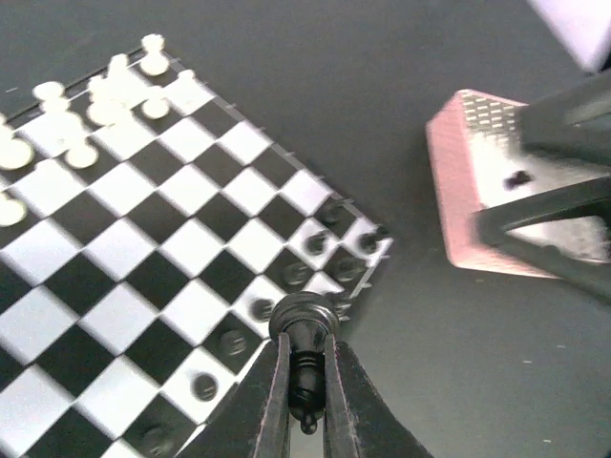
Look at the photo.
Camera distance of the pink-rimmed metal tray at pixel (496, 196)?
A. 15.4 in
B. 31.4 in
A.
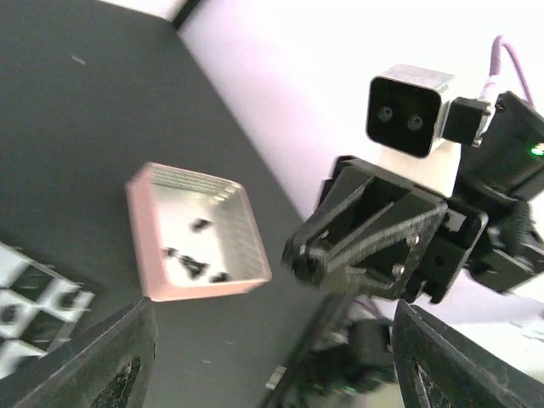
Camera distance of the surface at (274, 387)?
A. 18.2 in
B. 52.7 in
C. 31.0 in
A.
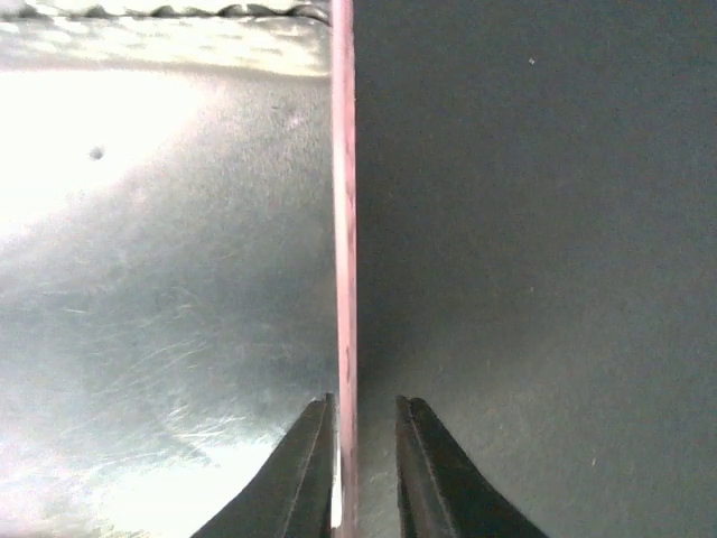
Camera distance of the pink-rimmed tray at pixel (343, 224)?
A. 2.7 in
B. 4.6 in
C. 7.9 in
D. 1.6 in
B.
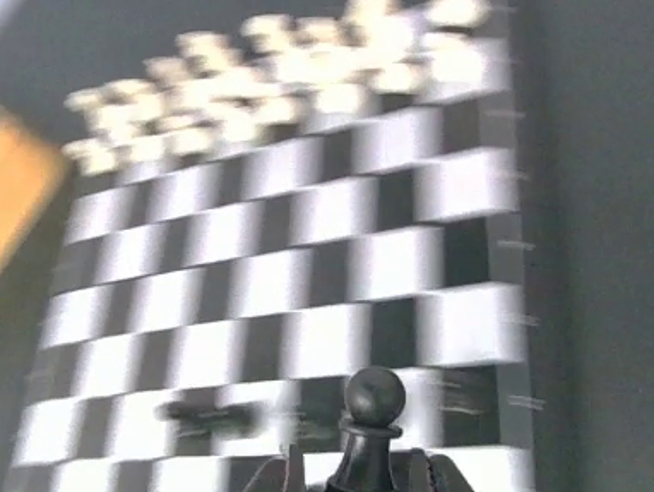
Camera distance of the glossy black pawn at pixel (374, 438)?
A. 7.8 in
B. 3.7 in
B.
